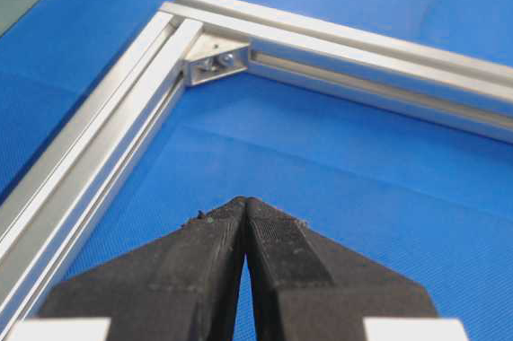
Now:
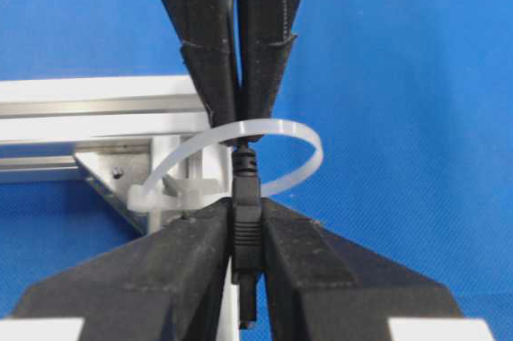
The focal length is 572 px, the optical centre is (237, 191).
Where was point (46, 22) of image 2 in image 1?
[495, 48]
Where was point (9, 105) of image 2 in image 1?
[512, 82]
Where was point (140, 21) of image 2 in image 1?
out of view
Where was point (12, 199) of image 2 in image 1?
[481, 145]
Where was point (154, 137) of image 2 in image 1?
out of view
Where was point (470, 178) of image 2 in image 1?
out of view
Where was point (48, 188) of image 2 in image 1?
[506, 146]
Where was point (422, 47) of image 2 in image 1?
out of view
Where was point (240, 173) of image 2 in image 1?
out of view
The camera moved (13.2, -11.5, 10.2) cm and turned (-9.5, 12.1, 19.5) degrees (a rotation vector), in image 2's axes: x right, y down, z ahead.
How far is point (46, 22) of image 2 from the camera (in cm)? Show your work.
Match in image 1: (495, 48)
Lens distortion: small
Corrected for the turn = (495, 48) rotated by (9.5, -12.1, -19.5) degrees = (297, -104)
Shift in x = 297 - 46 = 251 px
Pixels from centre = 297 - 237 = 60 px
Depth = (focal length * move right - pixels from centre * move ahead) / shift = (572 * 13.2 - 60 * 10.2) / 251 = (7550.4 - 612) / 251 = 6938.4 / 251 = 27.6 cm
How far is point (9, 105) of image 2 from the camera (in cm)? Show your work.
Match in image 1: (512, 82)
Lens distortion: small
Corrected for the turn = (512, 82) rotated by (9.5, -12.1, -19.5) degrees = (322, -74)
Shift in x = 322 - 9 = 313 px
Pixels from centre = 322 - 237 = 85 px
Depth = (focal length * move right - pixels from centre * move ahead) / shift = (572 * 13.2 - 85 * 10.2) / 313 = (7550.4 - 867) / 313 = 6683.4 / 313 = 21.4 cm
